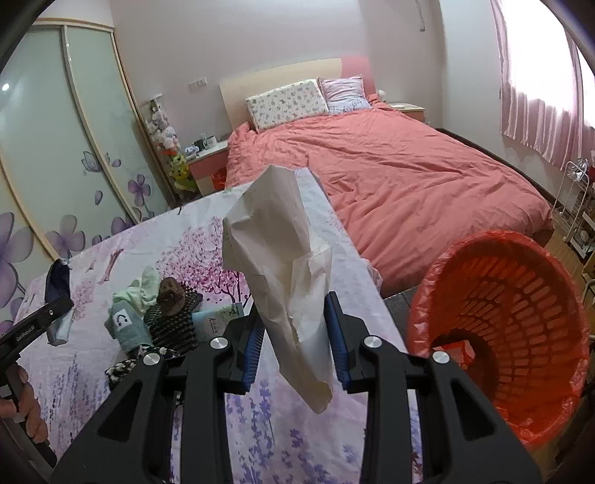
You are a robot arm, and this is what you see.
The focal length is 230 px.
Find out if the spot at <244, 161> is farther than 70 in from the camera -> No
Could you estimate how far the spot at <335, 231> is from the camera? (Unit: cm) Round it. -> Estimated at 28 cm.
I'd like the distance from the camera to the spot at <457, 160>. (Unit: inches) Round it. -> 34 in.
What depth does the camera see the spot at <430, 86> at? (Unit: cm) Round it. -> Maybe 196 cm.
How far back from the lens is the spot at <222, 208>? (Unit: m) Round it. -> 0.39 m from the camera.
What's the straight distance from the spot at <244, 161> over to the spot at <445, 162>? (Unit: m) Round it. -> Roughly 1.10 m.
